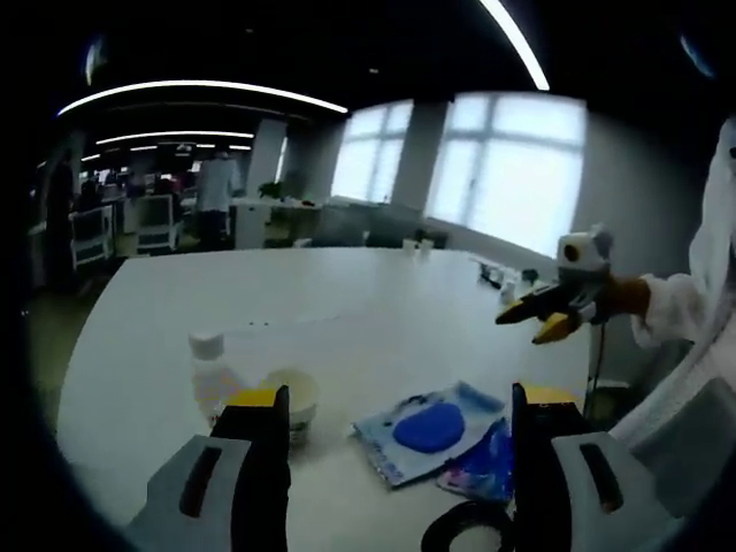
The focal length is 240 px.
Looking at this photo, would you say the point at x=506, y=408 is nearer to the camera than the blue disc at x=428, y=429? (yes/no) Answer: no
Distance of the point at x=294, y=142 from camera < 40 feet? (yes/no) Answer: yes
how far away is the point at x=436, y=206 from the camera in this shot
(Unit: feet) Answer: 9.5
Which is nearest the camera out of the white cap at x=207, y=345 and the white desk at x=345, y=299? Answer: white cap
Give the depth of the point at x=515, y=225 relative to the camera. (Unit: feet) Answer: 7.2
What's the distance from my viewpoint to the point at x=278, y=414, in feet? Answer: 0.3
